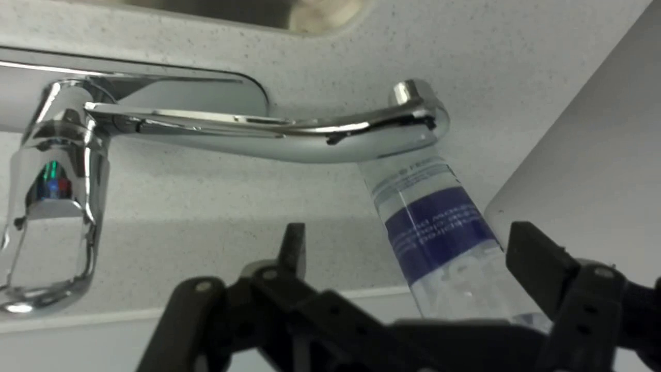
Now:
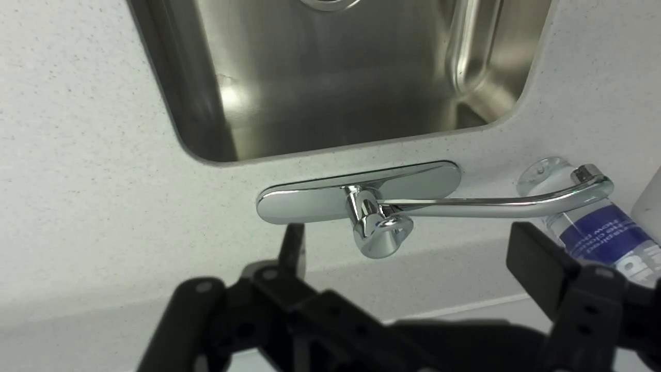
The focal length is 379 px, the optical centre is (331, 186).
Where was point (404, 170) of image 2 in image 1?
[166, 71]
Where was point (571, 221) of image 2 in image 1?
[405, 202]
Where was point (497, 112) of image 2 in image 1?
[336, 21]
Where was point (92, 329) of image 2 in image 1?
out of view
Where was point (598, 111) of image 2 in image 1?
[469, 57]
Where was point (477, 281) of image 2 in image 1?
hidden
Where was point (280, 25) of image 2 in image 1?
out of view
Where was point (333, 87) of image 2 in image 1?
out of view
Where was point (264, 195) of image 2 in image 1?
out of view
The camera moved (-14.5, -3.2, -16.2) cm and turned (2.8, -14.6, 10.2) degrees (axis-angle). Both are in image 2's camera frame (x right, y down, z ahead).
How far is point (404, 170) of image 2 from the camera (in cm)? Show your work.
In image 1: (166, 71)
Lens distortion: small
Corrected for the turn = (166, 71) rotated by (-2.8, 14.6, -10.2) degrees = (258, 119)
Shift in x = 258 - 404 = -146 px
Pixels from centre = 258 - 331 = -73 px
Depth = (focal length * move right - pixels from centre * move ahead) / shift = (379 * (-14.5) - (-73) * (-16.2)) / (-146) = (-5495.5 - 1182.6) / (-146) = -6678.1 / (-146) = 45.7 cm
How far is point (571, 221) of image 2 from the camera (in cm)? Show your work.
In image 1: (405, 202)
Lens distortion: small
Corrected for the turn = (405, 202) rotated by (-2.8, 14.6, -10.2) degrees = (516, 199)
Shift in x = 516 - 571 = -55 px
Pixels from centre = 516 - 331 = 185 px
Depth = (focal length * move right - pixels from centre * move ahead) / shift = (379 * (-14.5) - 185 * (-16.2)) / (-55) = (-5495.5 - (-2997)) / (-55) = -2498.5 / (-55) = 45.4 cm
